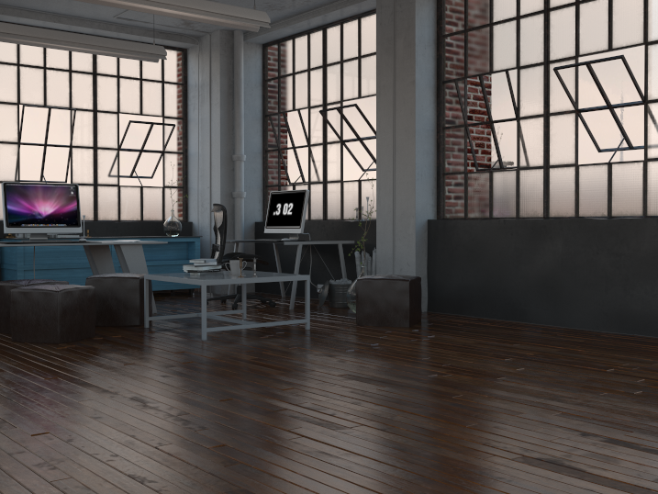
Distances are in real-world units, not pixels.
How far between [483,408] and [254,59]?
292 inches

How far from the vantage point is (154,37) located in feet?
32.8

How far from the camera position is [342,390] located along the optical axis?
4.20 metres

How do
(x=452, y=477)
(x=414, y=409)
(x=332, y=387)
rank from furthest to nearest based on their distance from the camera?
(x=332, y=387) → (x=414, y=409) → (x=452, y=477)

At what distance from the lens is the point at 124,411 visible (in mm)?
3709

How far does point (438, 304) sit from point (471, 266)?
554 mm

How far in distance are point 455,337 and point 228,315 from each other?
2443mm

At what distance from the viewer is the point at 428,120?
797cm

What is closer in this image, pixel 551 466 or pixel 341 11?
pixel 551 466

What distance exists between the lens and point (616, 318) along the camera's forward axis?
21.0 feet

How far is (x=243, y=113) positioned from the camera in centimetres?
1008

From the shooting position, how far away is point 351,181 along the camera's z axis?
908 centimetres

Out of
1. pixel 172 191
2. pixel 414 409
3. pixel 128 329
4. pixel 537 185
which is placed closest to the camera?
pixel 414 409

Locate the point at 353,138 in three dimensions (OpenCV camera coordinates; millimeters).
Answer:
(275, -1210, 9040)

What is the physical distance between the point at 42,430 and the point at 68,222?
15.2ft

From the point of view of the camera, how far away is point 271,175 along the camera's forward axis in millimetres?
10332

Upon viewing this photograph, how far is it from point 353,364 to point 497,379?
93 centimetres

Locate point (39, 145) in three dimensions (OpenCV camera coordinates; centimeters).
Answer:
(-339, -118, 945)

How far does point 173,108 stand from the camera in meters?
10.5

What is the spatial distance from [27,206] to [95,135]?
2577 millimetres

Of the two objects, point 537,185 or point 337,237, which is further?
point 337,237

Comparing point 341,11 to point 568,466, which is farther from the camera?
point 341,11

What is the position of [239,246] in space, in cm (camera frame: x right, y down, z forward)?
(-112, -1, 1007)
